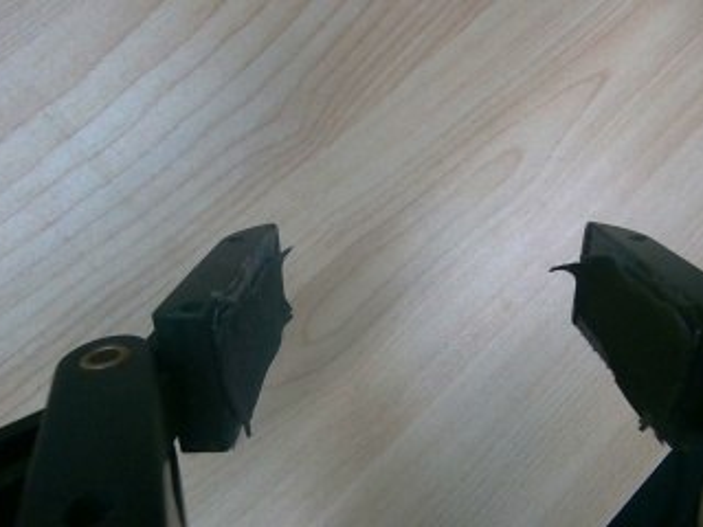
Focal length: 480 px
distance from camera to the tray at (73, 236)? I don't see any tray in this image.
Can you tell how far the counter at (425, 143) is from the camera? ~0.170 m
